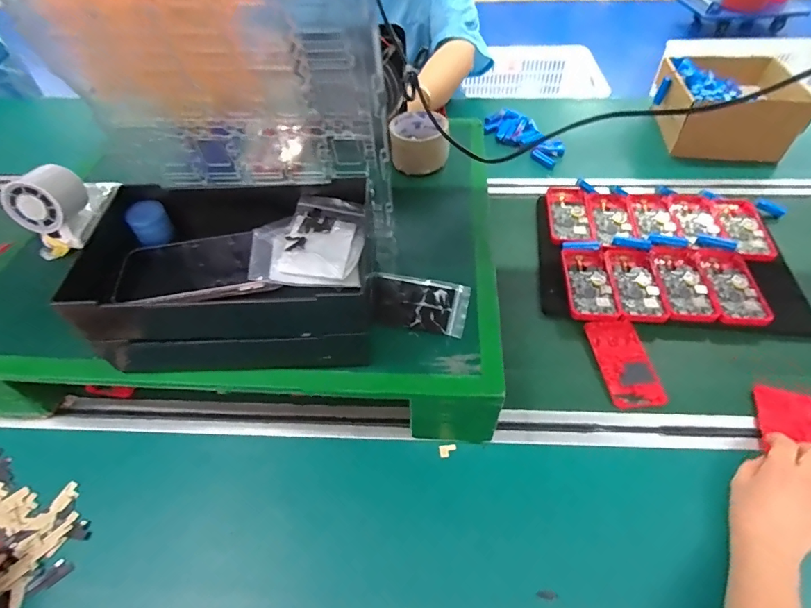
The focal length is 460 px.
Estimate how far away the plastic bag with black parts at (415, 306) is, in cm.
50.5
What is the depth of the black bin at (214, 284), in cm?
48.3
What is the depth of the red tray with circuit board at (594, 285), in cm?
64.7
